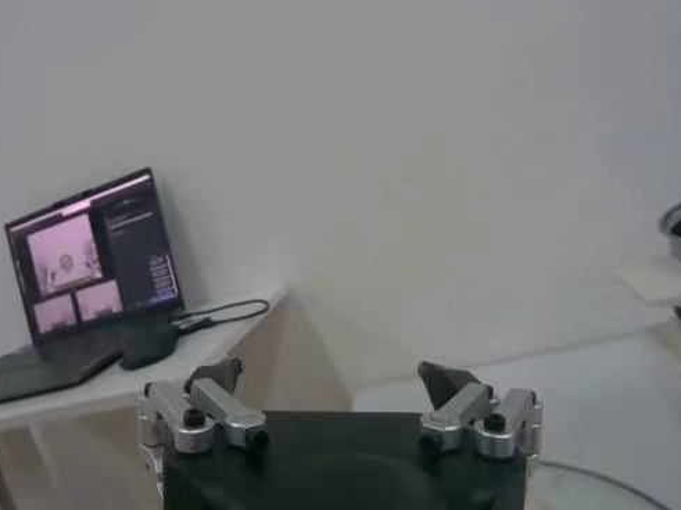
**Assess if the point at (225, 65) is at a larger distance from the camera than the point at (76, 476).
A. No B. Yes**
A. No

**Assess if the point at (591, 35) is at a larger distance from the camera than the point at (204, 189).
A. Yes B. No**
B. No

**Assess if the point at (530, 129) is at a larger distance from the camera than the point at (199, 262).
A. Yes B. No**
B. No

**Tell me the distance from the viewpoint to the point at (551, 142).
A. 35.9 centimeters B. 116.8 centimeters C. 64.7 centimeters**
C. 64.7 centimeters

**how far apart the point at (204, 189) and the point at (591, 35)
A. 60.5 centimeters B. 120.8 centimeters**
A. 60.5 centimeters

